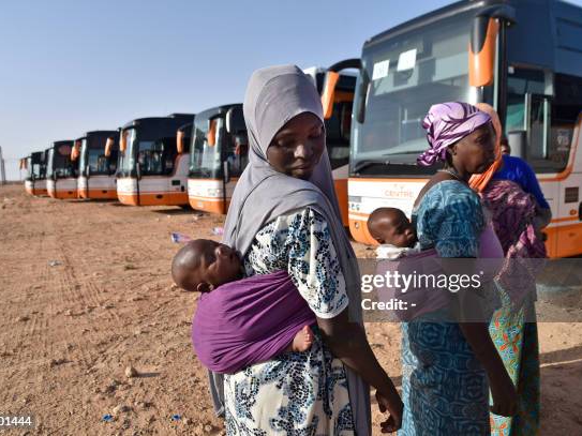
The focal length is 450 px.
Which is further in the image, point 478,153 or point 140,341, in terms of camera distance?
point 140,341

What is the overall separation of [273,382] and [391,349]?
2.81m

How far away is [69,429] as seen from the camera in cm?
276

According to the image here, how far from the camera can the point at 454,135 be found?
5.78 ft

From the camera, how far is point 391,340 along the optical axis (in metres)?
4.06

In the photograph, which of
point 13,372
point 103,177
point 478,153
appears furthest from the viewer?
point 103,177

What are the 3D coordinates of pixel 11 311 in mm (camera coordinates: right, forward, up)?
(-3035, 4927, -1012)

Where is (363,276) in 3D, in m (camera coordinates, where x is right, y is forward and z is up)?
(0.29, 1.79, -0.23)

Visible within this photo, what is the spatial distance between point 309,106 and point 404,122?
4568 mm

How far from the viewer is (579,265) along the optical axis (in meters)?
6.36

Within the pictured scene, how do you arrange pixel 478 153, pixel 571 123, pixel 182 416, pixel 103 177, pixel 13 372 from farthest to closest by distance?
1. pixel 103 177
2. pixel 571 123
3. pixel 13 372
4. pixel 182 416
5. pixel 478 153

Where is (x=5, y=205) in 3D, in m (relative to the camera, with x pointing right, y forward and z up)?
(-13.25, 21.09, 0.60)

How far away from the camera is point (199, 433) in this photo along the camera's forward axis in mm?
2709

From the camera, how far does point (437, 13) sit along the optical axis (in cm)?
530

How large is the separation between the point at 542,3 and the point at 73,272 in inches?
279

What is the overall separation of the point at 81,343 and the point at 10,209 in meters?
17.9

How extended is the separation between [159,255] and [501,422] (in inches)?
262

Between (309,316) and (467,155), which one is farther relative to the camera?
(467,155)

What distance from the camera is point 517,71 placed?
4887mm

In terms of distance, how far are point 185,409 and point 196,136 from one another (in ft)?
35.8

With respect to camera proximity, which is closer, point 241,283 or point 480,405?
point 241,283

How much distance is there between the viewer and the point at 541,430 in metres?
2.68

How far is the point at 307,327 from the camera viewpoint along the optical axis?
1.23 meters
